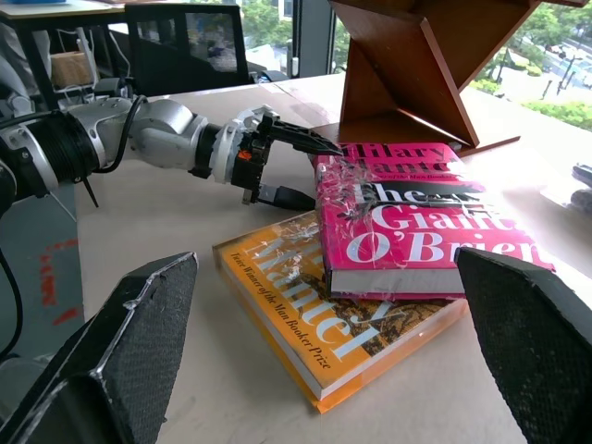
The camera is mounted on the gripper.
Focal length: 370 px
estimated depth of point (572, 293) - 6.7 centimeters.
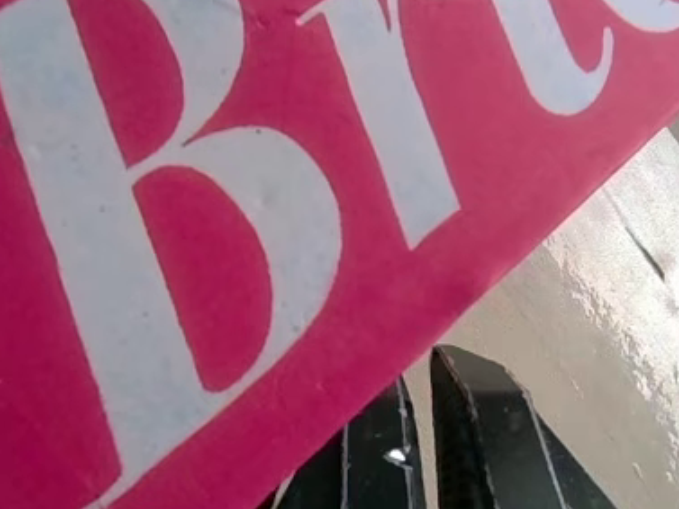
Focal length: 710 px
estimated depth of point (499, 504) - 6.3 centimeters.
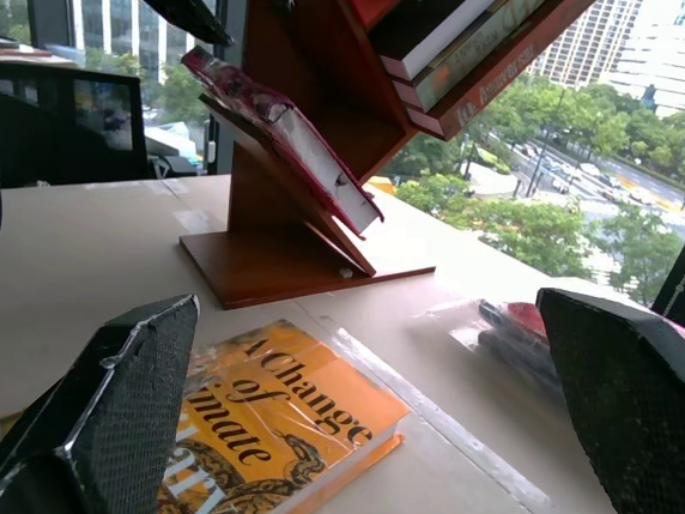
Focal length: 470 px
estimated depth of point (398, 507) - 28.4 centimeters.
